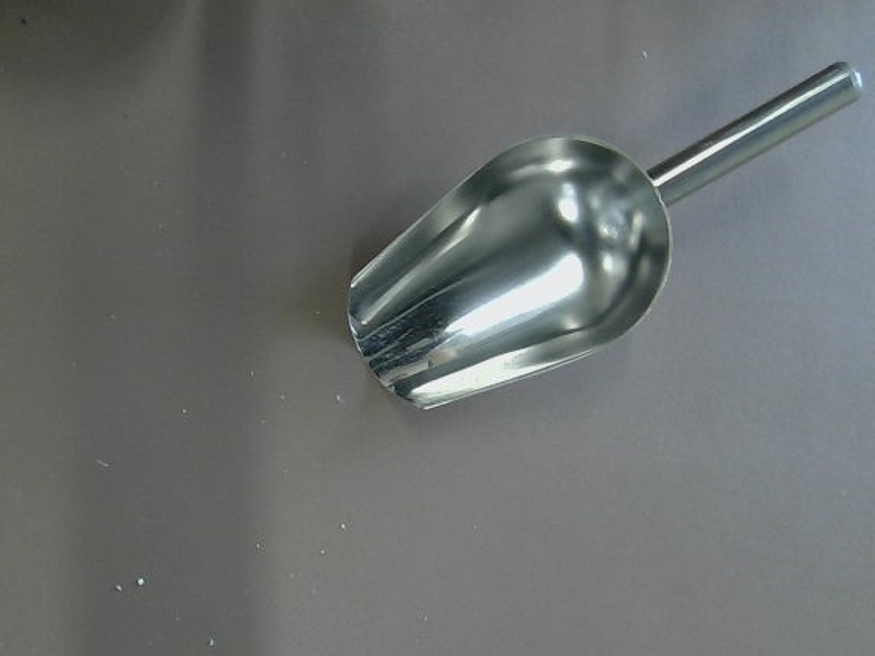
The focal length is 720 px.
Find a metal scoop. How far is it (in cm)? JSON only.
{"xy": [520, 264], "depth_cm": 32.7}
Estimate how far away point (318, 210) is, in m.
0.348
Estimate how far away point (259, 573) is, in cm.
35.3
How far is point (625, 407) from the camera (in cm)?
35.6
